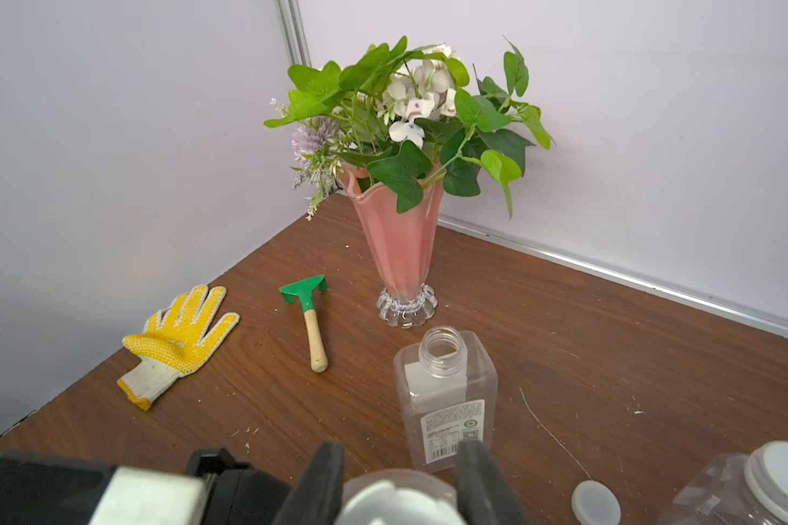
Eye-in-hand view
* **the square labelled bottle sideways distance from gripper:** Right: 5.3 centimeters.
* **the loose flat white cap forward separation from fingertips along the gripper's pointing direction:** 14.6 centimeters.
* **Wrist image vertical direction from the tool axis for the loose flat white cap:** Down.
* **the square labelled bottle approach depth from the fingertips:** 17.2 centimeters.
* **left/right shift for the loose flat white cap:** Right: 19.6 centimeters.
